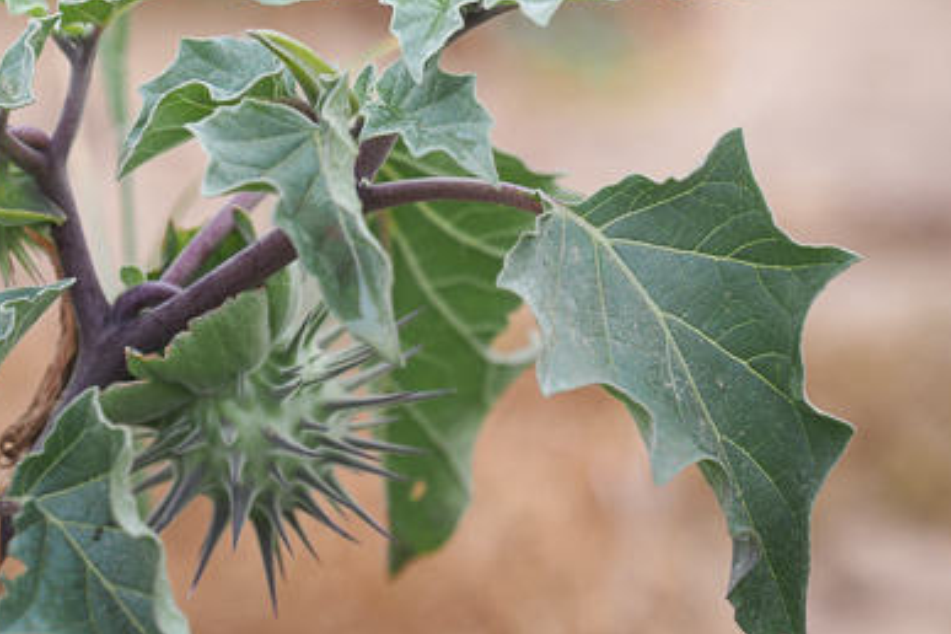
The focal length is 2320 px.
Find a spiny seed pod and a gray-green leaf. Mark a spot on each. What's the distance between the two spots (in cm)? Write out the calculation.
Spiny seed pod: pixel (261, 423), depth ≈ 29.2 cm
Gray-green leaf: pixel (701, 355), depth ≈ 27.8 cm
Gap across the image ≈ 5.5 cm
Depth gap = 29.2 − 27.8 = 1.4 cm
Total distance = √(gap across the image² + depth gap²) = √(5.5² + 1.4²) = 5.7 cm
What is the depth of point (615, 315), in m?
0.28
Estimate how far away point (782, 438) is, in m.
0.27
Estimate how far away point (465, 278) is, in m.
0.36
